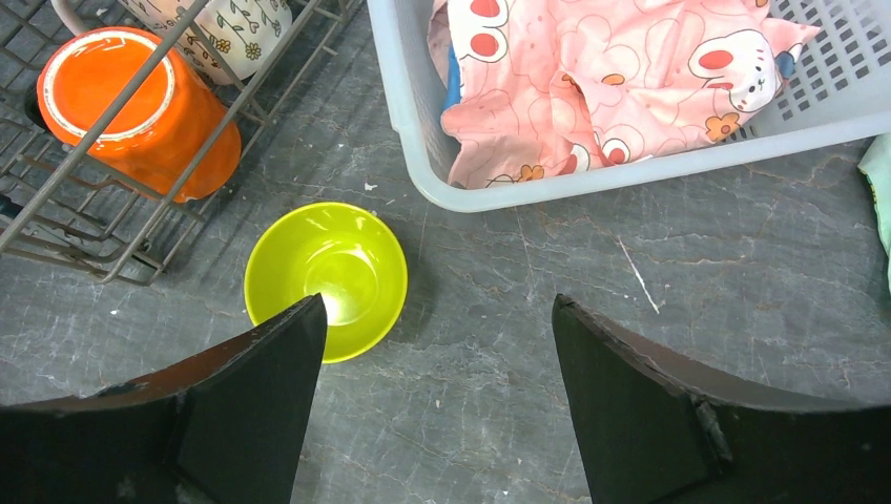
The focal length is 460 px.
- Nudging the thin white scratch at pixel (644, 291) sideways with fingers on its right side in the camera's view: away from the gripper or toward the gripper?
- Toward the gripper
- If you cut the photo in half but wanted to keep the thin white scratch at pixel (644, 291), which half would you keep, left or right?
- Right
- Relative to the dish rack at pixel (87, 221), is steering to the right a move away from or toward it?
- Away from
